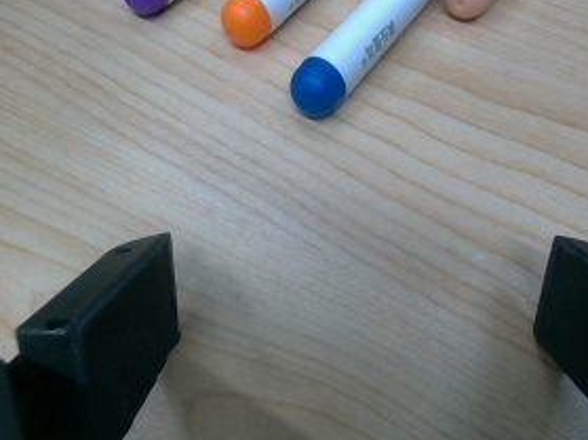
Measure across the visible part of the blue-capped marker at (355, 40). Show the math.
Actual span ≈ 1.4 cm
Opposite edges: (340, 26), (378, 60)
Span in pixels = sqrt((378 - 340)^2 + (60 - 26)^2) = 51 px
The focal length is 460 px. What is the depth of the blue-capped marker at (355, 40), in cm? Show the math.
Depth = focal length * actual span / span in pixels = 460 * 1.4 / 51 = 12.6 cm
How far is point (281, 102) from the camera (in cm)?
13.3
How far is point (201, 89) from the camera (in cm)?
13.6
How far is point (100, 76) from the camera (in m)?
0.139
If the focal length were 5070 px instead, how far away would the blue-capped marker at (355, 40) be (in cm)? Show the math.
Depth = focal length * actual span / span in pixels = 5070 * 1.4 / 51 = 139.2 cm
